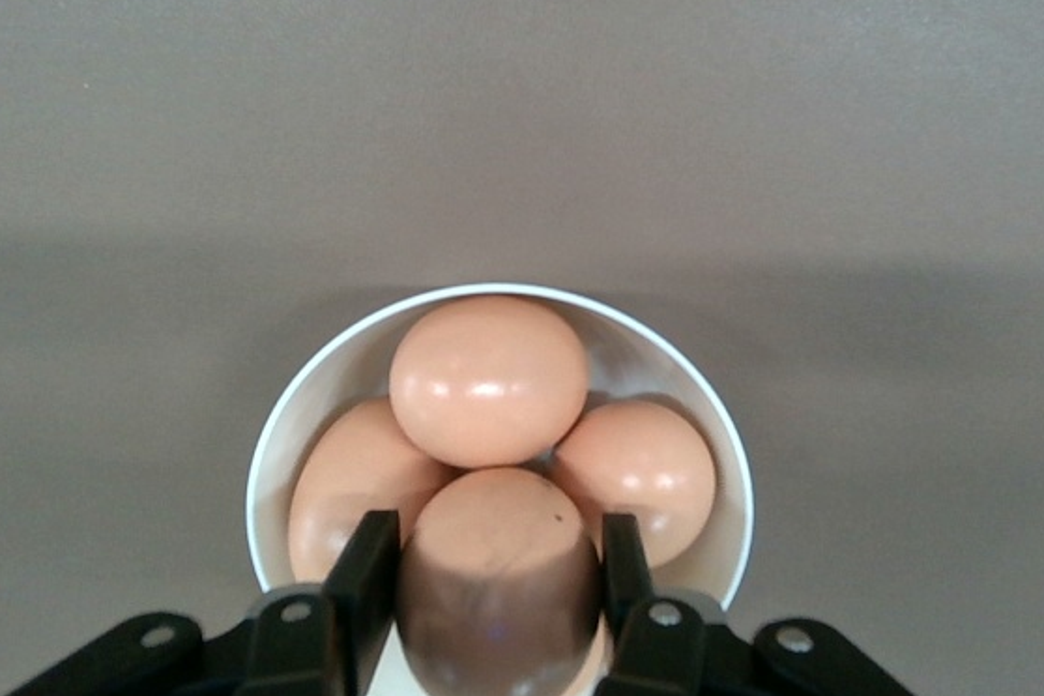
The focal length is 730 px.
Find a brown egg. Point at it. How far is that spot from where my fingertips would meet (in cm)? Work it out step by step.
Where the fingertips would meet: at (502, 552), depth ~ 16.4 cm
Brown egg: at (365, 468), depth ~ 16.7 cm
Forward = object depth - fingertip depth = 16.7 - 16.4 = 0.3 cm
Right of the fingertips ~ -3.2 cm
Down from the fingertips ~ -1.8 cm
Straight-line distance = sqrt(forward**2 + right**2 + down**2) = sqrt(0.3**2 + (-3.2)**2 + (-1.8)**2) = 3.7 cm
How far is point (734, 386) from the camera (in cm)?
21.0
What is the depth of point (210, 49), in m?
0.184
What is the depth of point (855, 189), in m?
0.198
